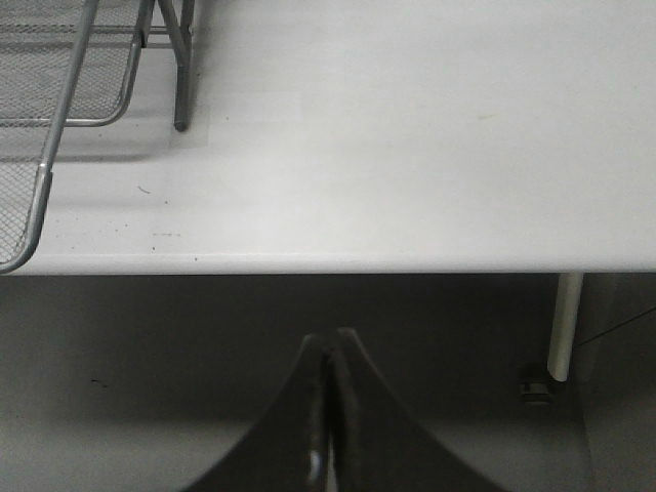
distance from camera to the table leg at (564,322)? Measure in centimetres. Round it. It's about 90 centimetres away.
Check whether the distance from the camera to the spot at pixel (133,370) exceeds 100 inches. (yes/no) No
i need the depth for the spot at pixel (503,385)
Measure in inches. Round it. That's 41 inches.
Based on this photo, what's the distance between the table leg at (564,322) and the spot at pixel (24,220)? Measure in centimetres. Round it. They're about 85 centimetres apart.
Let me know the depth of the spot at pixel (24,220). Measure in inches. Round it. 15 inches or so.
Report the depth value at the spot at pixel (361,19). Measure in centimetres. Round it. Depth: 45 centimetres.
